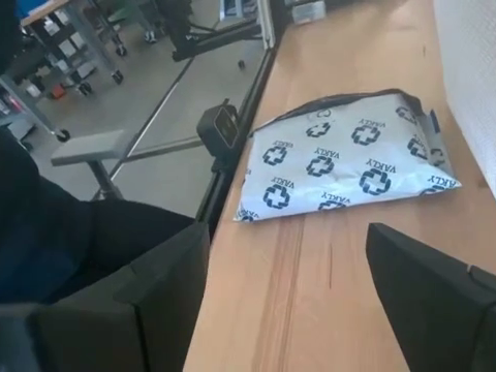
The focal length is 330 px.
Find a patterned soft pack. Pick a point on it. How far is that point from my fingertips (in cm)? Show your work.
Where the fingertips would meet: at (291, 241), depth ≈ 10.9 cm
Patterned soft pack: at (349, 151), depth ≈ 28.5 cm
Ahead = object depth − fingertip depth = 28.5 − 10.9 = 17.6 cm
Right of the fingertips ≈ 6.8 cm
Down from the fingertips ≈ -4.7 cm
Straight-line distance = √(ahead² + right² + down²) = √(17.6² + 6.8² + (-4.7)²) = 19.4 cm
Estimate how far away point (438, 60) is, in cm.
40.7
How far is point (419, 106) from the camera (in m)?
0.31
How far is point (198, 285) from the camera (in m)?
0.09
